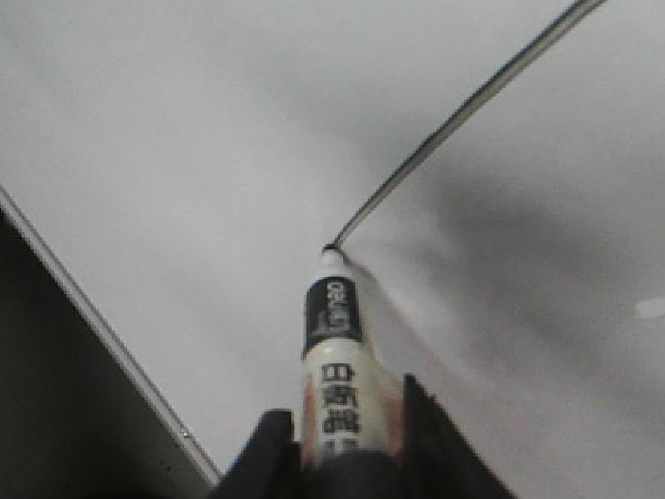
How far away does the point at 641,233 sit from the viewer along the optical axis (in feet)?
0.466

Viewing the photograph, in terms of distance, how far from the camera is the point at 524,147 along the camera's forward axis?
0.155 meters

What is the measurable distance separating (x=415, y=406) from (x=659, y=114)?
0.069m

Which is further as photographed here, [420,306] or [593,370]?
[420,306]

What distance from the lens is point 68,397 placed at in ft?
3.741

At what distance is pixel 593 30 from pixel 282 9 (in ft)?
0.281

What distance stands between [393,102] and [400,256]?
0.045 metres

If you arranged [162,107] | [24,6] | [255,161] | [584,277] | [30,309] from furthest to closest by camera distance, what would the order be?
[30,309] → [24,6] → [162,107] → [255,161] → [584,277]

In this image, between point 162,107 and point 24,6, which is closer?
point 162,107

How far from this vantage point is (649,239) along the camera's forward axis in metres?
0.141

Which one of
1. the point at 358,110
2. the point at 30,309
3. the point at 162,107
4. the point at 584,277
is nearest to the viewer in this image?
the point at 584,277

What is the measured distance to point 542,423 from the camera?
0.608ft

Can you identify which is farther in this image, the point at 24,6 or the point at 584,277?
the point at 24,6

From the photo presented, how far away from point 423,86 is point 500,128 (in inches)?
0.85

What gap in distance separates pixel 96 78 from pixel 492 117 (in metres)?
0.175

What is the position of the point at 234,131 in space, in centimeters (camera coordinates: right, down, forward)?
(-3.1, -3.7, 23.2)

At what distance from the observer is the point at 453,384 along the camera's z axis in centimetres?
20.6

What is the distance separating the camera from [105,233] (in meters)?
0.348

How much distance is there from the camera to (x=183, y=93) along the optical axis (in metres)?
0.242

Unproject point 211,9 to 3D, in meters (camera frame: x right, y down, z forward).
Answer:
(-0.034, -0.068, 0.211)

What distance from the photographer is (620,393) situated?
16.3 cm

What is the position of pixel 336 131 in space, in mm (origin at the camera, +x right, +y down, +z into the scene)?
(1, -31, 197)

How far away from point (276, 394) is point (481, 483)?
0.697ft
